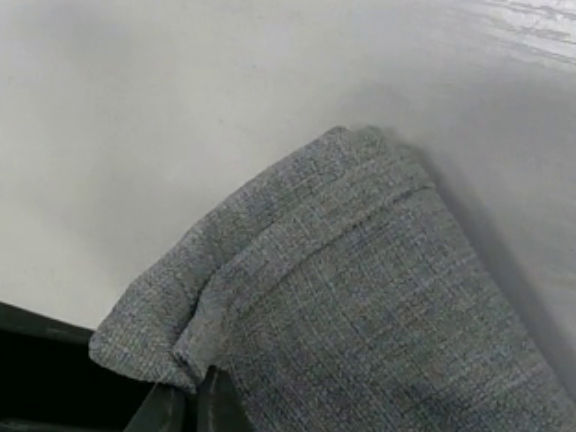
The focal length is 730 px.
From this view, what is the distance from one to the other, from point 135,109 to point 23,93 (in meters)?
0.083

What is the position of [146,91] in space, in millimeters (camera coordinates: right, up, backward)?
(-47, 41, -243)

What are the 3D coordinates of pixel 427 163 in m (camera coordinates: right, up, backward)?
(0.031, 0.011, -0.170)

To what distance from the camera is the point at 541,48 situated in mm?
151

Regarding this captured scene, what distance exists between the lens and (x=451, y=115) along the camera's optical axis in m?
0.165

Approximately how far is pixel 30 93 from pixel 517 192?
8.49 inches

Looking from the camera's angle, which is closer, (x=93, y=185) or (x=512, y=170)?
(x=512, y=170)

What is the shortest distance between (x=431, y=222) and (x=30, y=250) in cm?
21.5

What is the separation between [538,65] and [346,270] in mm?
55

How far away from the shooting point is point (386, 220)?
0.503 ft

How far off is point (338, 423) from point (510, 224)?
0.055 metres

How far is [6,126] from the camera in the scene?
31.9cm

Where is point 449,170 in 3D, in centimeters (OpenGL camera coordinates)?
(3.5, 1.0, -16.7)

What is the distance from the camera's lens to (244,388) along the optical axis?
14.9 cm

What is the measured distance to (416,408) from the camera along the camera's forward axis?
0.478 ft

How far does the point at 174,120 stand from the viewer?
0.767ft

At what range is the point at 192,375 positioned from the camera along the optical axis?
0.137 m

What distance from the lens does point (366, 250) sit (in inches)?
6.00

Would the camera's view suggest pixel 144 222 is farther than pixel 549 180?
Yes

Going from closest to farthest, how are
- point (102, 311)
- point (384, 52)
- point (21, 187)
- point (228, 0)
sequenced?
point (384, 52) → point (228, 0) → point (102, 311) → point (21, 187)

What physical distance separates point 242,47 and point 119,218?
0.086m

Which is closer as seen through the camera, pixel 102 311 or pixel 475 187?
pixel 475 187

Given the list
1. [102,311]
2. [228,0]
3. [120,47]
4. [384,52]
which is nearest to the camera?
[384,52]
